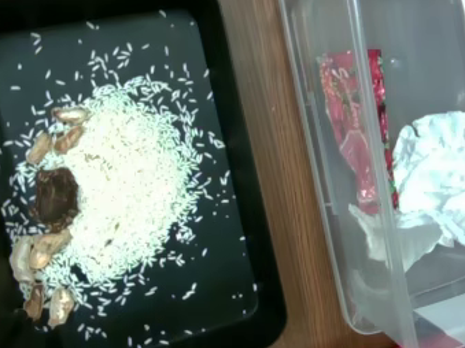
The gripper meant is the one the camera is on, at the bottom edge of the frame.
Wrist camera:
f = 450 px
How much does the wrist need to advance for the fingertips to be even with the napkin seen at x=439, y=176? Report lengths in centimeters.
approx. 25.3 centimeters
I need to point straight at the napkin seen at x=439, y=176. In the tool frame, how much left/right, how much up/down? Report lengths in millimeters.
150 millimeters right, 86 millimeters down
